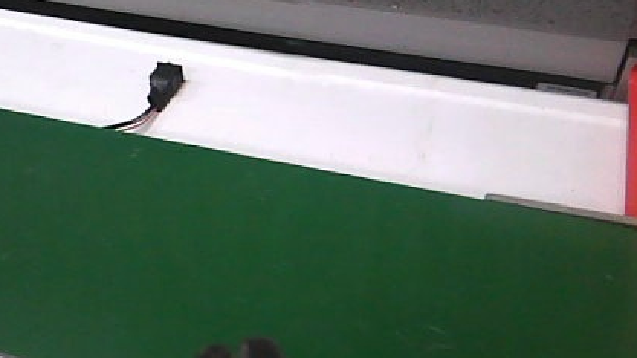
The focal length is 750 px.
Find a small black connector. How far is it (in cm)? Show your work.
Position in the image: (167, 80)
Edges: (152, 108), (173, 65)
Size in the image = sqrt((173 - 152)^2 + (108 - 65)^2) = 48 px
Actual size ≈ 3.7 cm
Depth = focal length * actual size / size in the image = 750 * 3.7 / 48 = 57.8 cm
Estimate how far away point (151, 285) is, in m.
0.359
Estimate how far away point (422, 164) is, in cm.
48.9
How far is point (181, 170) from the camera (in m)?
0.407
